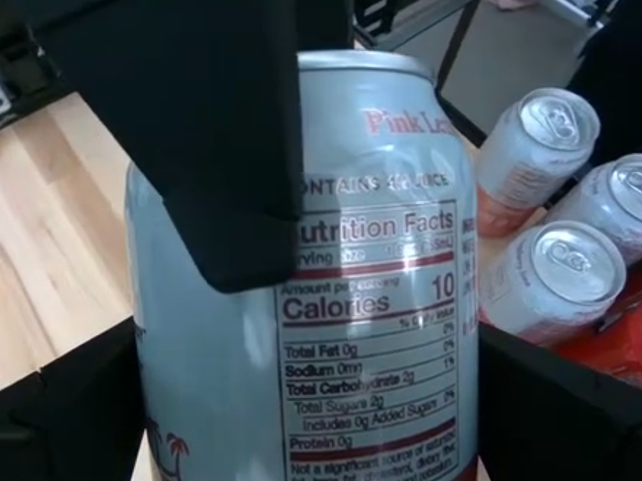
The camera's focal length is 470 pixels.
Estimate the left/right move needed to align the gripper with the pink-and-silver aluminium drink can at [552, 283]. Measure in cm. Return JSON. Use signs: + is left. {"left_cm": -16.9}
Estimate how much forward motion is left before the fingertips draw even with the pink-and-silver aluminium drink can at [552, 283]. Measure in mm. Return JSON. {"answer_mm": 166}
